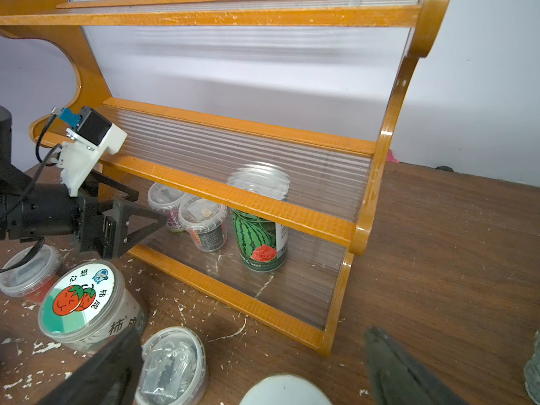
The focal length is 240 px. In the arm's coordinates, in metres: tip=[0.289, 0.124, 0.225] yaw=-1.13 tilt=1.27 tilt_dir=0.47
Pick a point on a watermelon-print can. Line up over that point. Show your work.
Watermelon-print can: pixel (261, 235)
Going straight down, the gripper lands at: (264, 403)
Gap right in the picture ≈ 0.001 m
Gap up in the picture ≈ 0.151 m
Picture right, in the arm's axes = (cos(yaw), sin(yaw)) = (cos(-1.13), sin(-1.13)) = (0.427, -0.904)
Picture up, in the arm's axes = (-sin(yaw), cos(yaw)) = (0.904, 0.427)
Move = gap right × picture right + gap up × picture up = 0.001 × (0.427, -0.904) + 0.151 × (0.904, 0.427) = (0.137, 0.064) m
Goal = tip + move = (0.289, 0.124) + (0.137, 0.064) = (0.426, 0.188) m
Distance to move = √(0.137² + 0.064²) = 0.151 m
Lined up already (within 0.02 m)? 0.151 ≥ 0.02, so no
